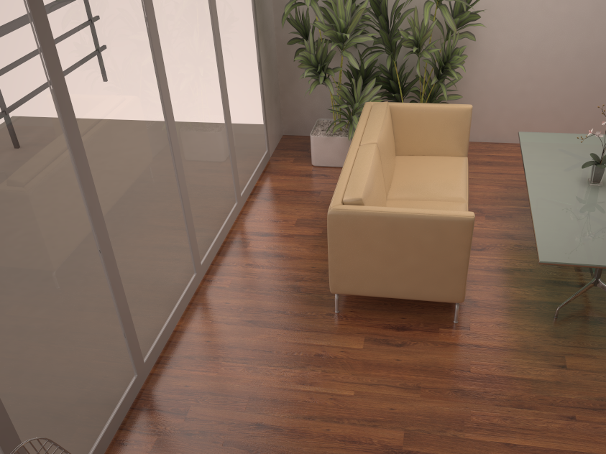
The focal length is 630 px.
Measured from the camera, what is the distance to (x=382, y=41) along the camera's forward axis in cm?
569

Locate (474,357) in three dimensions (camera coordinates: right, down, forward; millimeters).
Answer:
(1042, 791, 3780)

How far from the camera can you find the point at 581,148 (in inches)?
191

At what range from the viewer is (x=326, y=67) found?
567 centimetres

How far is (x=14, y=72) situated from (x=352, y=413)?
7.66 feet

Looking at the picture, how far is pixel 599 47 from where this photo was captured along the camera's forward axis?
5705 millimetres

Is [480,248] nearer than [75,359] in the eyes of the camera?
No

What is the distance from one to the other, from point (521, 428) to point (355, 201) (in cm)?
159

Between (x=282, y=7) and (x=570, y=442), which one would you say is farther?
(x=282, y=7)

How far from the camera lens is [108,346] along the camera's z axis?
10.9ft

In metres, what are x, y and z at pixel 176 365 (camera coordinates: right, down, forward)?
(-0.78, 0.85, 3.87)

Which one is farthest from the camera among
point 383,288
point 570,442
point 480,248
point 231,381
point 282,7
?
point 282,7

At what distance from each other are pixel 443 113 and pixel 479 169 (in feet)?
3.23

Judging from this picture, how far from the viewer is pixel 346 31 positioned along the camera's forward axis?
5250 millimetres

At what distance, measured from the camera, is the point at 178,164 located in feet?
13.4

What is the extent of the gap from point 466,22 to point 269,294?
2.90 meters

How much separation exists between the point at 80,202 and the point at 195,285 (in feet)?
5.18

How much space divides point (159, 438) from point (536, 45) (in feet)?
15.4

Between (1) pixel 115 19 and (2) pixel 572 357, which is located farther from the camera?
(2) pixel 572 357

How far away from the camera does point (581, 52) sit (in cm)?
576

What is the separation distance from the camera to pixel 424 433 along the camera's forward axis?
10.9 ft

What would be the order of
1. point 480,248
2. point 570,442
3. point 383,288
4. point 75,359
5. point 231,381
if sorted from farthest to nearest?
point 480,248, point 383,288, point 231,381, point 570,442, point 75,359

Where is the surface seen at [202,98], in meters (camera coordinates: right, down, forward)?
(-0.69, -0.88, 4.46)
